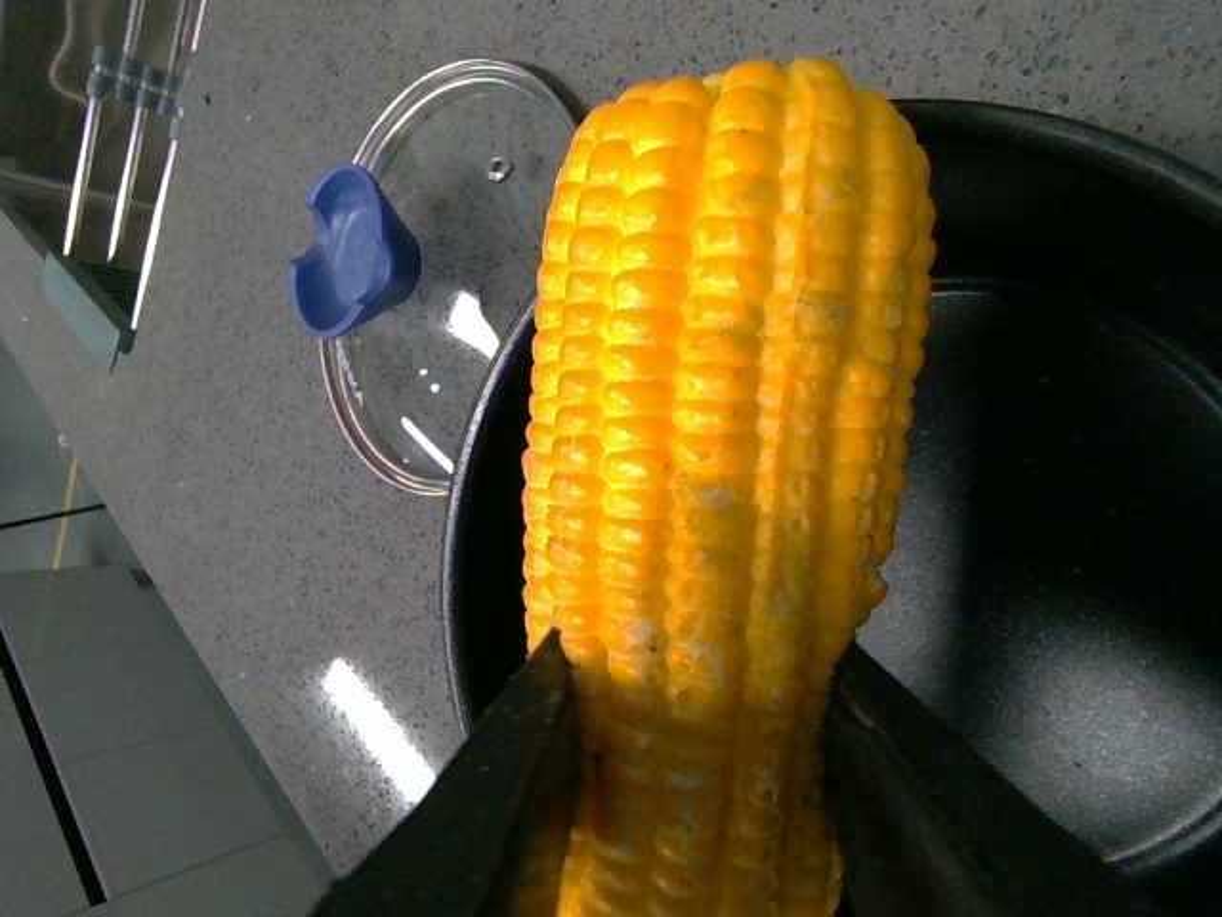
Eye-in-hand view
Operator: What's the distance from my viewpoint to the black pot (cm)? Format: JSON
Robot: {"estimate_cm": 17.2}
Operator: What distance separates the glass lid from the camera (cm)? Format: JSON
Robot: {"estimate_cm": 29.7}
